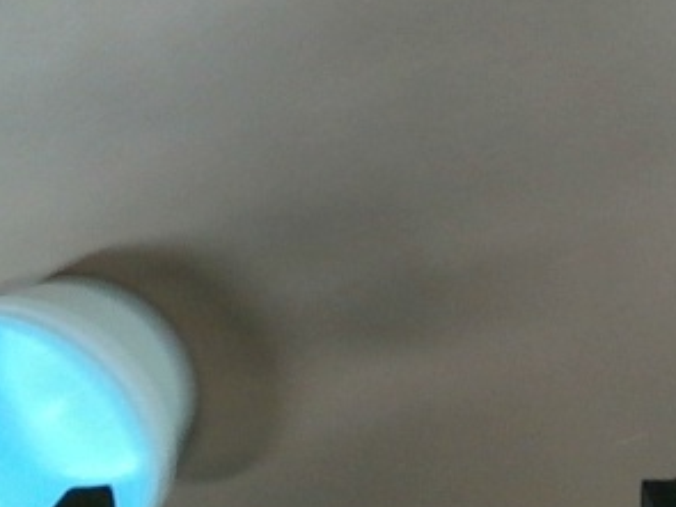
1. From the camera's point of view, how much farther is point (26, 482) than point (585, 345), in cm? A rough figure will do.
About 6cm.
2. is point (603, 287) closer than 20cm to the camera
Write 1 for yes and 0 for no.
0
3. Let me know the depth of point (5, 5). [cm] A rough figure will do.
That's 37cm.
